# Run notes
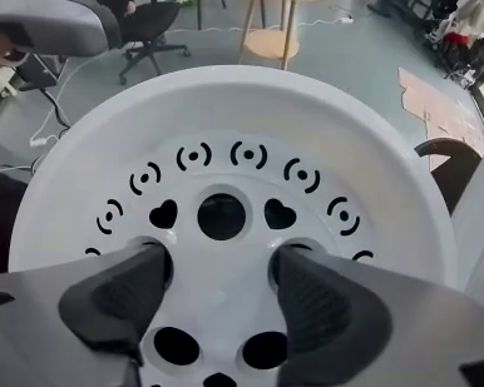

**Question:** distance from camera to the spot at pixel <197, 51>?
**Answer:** The camera is 1.51 m from the spot at pixel <197, 51>.

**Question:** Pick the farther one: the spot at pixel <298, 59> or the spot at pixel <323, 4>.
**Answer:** The spot at pixel <323, 4> is more distant.

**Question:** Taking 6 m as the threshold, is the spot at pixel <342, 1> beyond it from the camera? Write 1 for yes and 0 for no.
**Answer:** 0

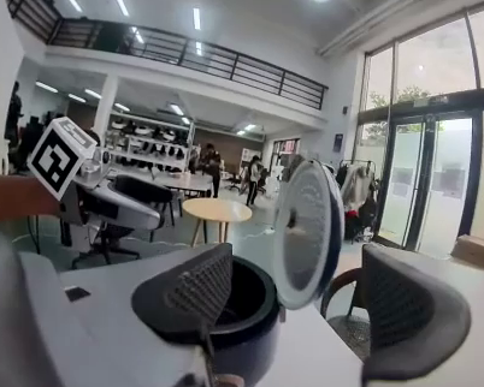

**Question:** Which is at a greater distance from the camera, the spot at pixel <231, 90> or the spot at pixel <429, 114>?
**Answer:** The spot at pixel <231, 90> lies farther out.

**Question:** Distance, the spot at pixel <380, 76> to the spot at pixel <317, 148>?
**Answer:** Somewhere around 3.05 m.

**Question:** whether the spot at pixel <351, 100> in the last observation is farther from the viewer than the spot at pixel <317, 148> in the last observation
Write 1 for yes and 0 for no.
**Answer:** 0

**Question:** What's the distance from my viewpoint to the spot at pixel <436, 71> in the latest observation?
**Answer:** It's about 1.76 m away.

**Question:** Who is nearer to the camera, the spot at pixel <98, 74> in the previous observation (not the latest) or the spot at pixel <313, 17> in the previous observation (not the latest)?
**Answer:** The spot at pixel <98, 74> in the previous observation (not the latest) is closer.

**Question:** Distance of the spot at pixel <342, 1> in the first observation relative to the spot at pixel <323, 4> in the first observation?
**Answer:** About 0.63 m.

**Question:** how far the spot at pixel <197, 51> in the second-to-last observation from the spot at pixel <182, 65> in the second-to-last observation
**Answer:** Roughly 0.26 m in a straight line.

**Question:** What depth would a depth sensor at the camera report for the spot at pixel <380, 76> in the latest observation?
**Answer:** The depth is 3.35 m.

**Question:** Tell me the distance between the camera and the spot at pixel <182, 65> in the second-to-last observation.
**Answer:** It's 1.44 m away.

